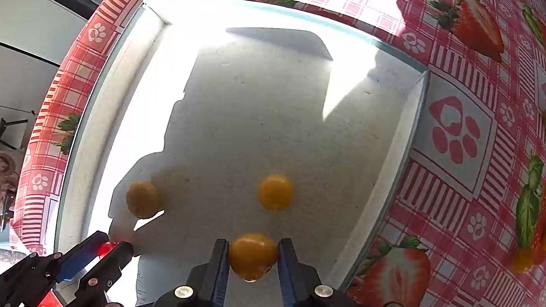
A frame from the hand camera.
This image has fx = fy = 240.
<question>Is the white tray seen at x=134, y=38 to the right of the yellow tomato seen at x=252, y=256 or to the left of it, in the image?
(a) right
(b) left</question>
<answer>b</answer>
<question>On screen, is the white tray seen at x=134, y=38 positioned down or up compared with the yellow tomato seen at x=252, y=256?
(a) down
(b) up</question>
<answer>b</answer>
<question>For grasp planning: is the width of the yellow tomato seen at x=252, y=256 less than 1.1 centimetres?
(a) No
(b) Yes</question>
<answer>a</answer>
